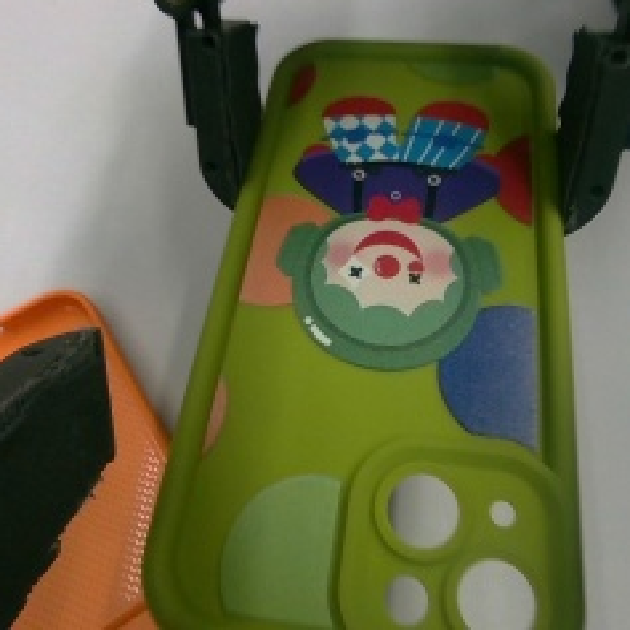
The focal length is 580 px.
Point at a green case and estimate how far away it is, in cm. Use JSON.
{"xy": [370, 503], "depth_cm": 10.5}
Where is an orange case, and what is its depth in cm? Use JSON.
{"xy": [89, 596], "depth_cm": 16.7}
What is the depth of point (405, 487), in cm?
10.6
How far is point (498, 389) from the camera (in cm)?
11.5
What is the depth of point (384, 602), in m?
0.10
